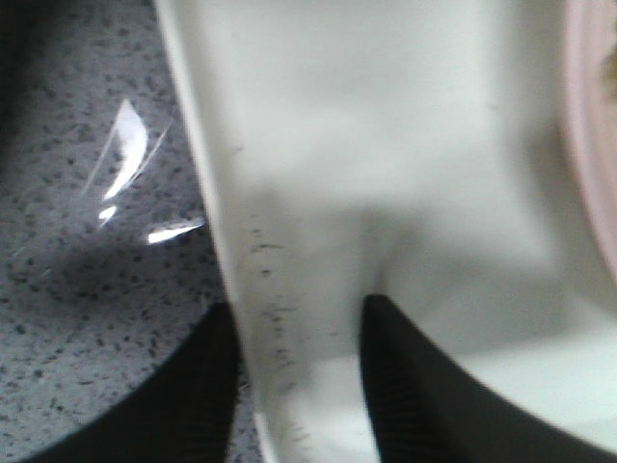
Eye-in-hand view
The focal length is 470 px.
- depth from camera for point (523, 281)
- 12.5 cm
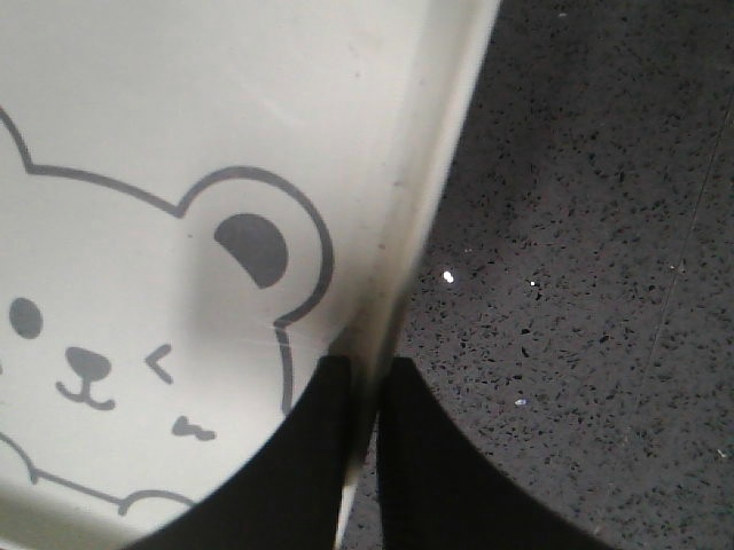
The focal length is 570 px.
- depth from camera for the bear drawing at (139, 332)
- 12.8 cm
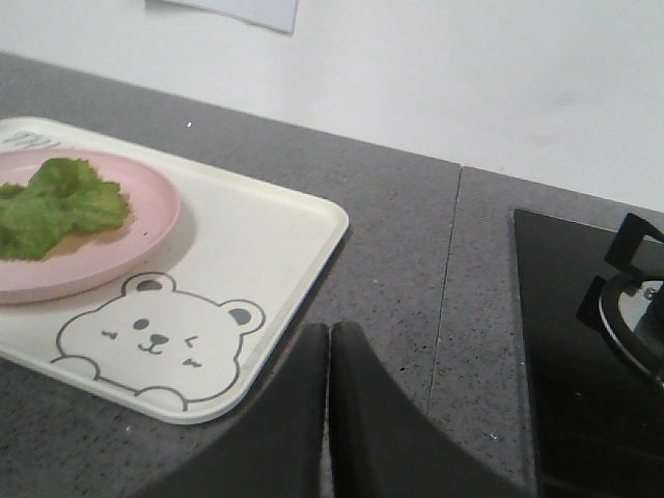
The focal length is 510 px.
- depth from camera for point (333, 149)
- 64.2 cm
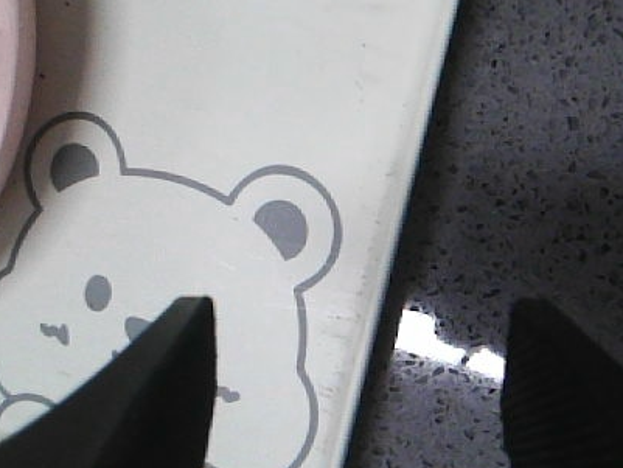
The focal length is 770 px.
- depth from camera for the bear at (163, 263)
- 22.5 cm
